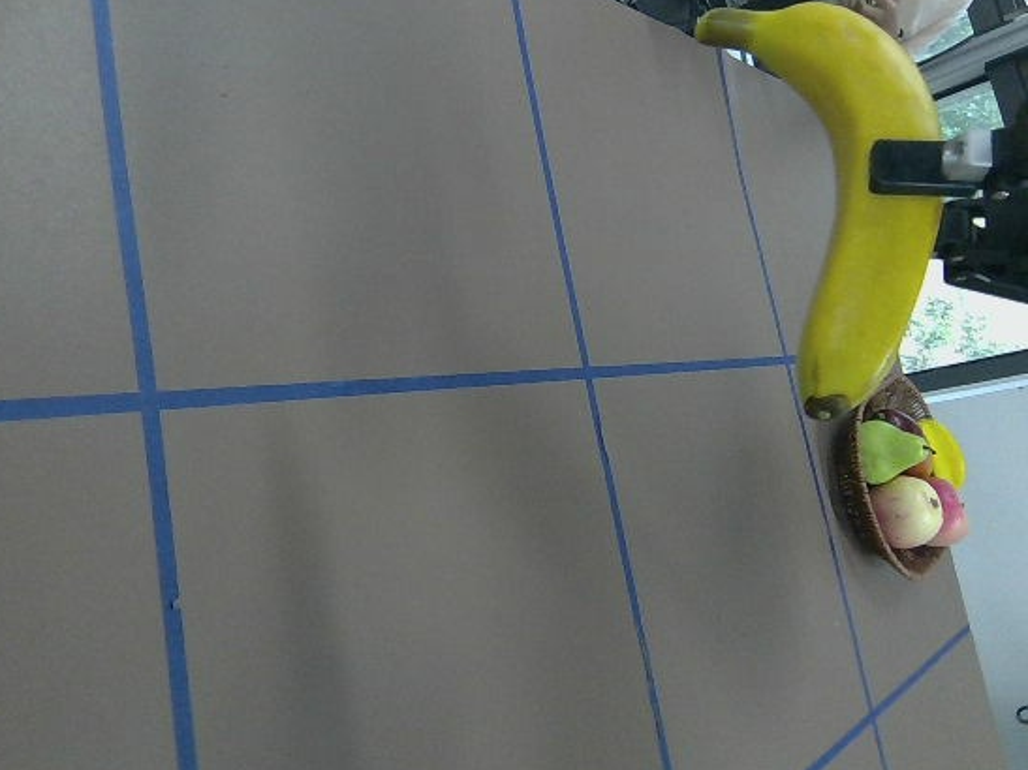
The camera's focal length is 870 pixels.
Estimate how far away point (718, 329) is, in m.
0.916
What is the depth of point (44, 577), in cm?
39.5
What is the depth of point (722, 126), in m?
1.052
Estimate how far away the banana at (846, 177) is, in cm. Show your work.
Real size: about 17.2 cm
Edge pixels: (796, 5), (897, 353)
Size in pixels = sqrt((897 - 796)^2 + (353 - 5)^2) = 362 px
Depth = focal length * real size / size in pixels = 870 * 17.2 / 362 = 41.3 cm
